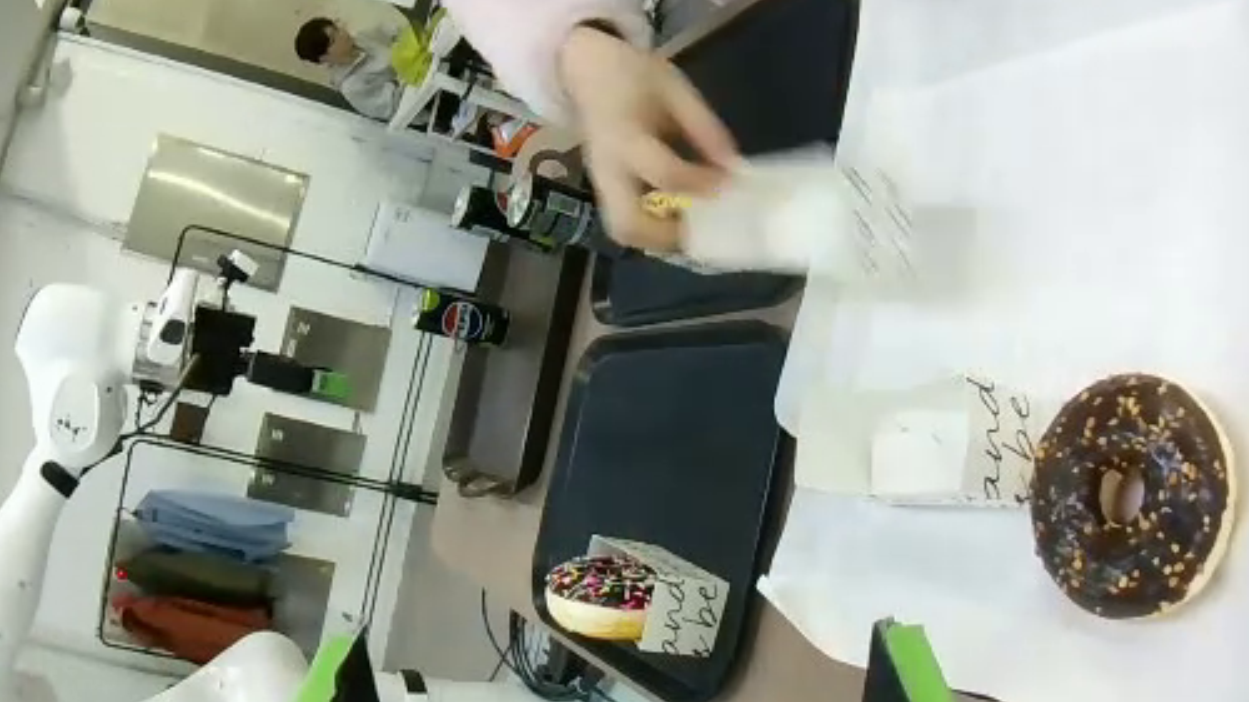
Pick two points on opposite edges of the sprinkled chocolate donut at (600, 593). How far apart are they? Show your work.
Real span ≈ 5.0 cm
Opposite edges: (599, 558), (599, 638)
Span in pixels = 638 - 558 = 80 px
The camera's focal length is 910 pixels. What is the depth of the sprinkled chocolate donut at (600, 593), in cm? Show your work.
Depth = focal length · real span / span in pixels = 910 · 5.0 / 80 = 56.9 cm
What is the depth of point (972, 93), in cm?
42.5
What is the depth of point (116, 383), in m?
0.79
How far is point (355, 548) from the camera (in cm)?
402.9
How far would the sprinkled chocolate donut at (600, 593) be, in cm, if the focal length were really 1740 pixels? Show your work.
Depth = focal length · real span / span in pixels = 1740 · 5.0 / 80 = 108.8 cm
